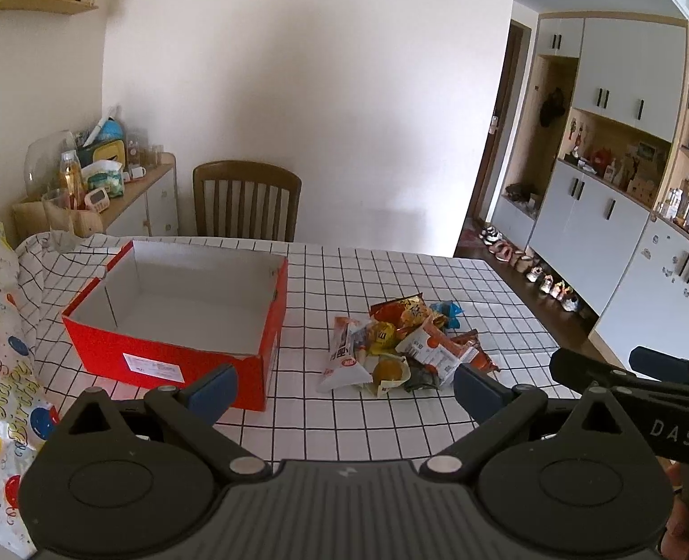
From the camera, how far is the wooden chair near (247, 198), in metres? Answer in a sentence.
The estimated depth of the wooden chair near (247, 198) from the camera is 1.236 metres.
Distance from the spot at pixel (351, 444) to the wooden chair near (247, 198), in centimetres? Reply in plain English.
Straight-line distance, the wooden chair near (247, 198) to the spot at pixel (351, 444): 108.2 centimetres.
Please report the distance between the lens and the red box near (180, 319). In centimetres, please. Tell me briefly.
The red box near (180, 319) sits 48.4 centimetres from the camera.
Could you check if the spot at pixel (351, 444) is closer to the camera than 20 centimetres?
No
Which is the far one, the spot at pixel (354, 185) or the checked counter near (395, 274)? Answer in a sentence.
Depth comparison of the spot at pixel (354, 185) and the checked counter near (395, 274): the farther is the spot at pixel (354, 185).
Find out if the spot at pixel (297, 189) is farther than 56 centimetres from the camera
Yes
